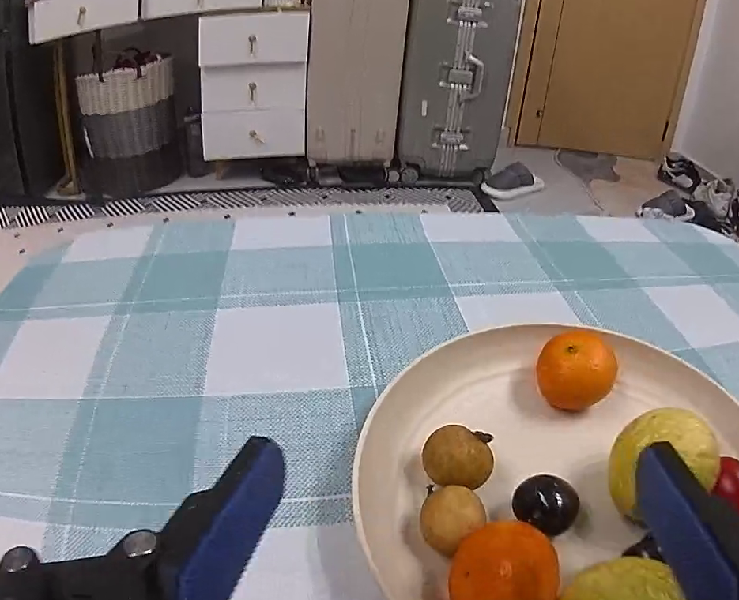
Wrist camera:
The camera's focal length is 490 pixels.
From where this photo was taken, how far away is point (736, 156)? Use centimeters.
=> 167.2
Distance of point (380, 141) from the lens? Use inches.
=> 61.1
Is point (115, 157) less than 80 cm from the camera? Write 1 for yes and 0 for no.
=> 0
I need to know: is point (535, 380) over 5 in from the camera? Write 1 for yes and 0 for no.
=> 1
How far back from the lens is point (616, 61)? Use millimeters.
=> 1857
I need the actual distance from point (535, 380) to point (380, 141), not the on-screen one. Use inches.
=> 56.3
